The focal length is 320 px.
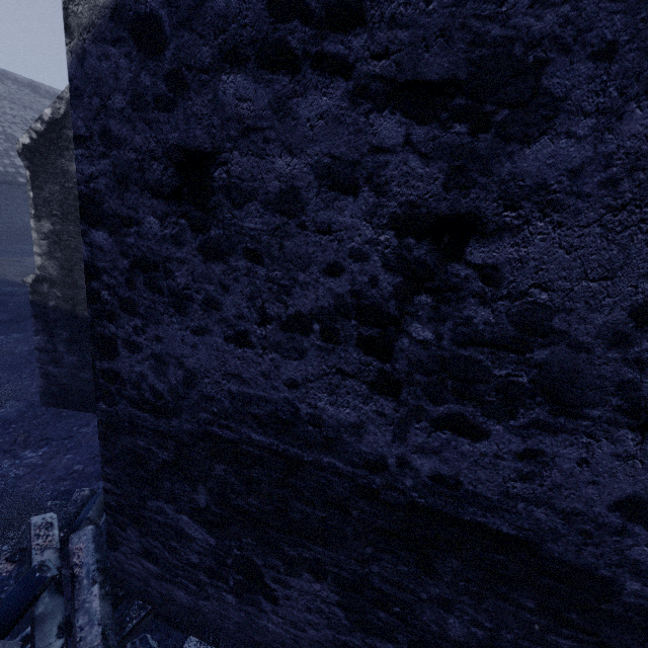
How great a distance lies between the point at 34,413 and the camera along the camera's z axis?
538cm

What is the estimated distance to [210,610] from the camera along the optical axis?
2.75 meters

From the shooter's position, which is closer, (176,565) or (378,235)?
(378,235)

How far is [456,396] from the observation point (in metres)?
1.57

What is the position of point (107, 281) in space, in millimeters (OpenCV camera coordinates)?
(-1414, -275, 2119)

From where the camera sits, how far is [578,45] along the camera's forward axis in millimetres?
1111

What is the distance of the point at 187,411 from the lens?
7.19ft

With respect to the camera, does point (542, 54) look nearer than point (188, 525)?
Yes

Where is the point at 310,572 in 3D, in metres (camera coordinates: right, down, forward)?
(-0.09, 1.72, 2.24)

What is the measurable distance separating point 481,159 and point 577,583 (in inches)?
83.7

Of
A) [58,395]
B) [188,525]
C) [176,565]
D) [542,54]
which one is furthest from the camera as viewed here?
[58,395]

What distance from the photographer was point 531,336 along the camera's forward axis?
1.39 m

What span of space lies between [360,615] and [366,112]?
300 centimetres

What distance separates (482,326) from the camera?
56.9 inches

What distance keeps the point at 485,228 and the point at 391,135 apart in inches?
21.9

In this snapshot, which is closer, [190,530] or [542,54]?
[542,54]

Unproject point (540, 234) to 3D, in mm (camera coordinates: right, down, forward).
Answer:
(859, -356, 1287)

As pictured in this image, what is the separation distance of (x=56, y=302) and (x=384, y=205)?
18.4ft

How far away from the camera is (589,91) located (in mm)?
1133

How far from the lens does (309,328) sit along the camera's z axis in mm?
1729

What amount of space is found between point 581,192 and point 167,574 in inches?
152

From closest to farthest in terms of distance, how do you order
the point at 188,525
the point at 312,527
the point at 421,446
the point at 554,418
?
the point at 554,418, the point at 421,446, the point at 312,527, the point at 188,525

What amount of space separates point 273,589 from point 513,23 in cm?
346
